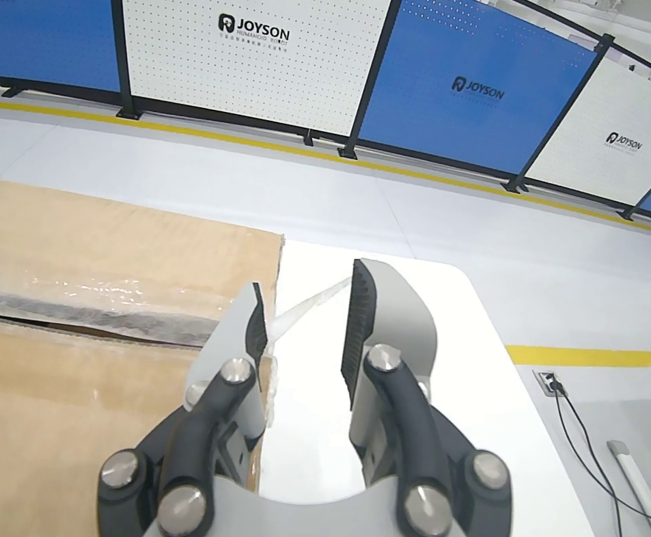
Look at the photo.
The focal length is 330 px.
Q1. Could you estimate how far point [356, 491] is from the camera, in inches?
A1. roughly 11.3 inches

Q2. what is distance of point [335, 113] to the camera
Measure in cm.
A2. roughly 231.9 centimetres

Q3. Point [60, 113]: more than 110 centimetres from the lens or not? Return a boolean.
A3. true

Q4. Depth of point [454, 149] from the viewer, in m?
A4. roughly 2.593 metres

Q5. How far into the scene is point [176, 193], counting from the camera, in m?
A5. roughly 1.609 metres

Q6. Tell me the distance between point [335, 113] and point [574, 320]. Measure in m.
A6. roughly 1.945 metres

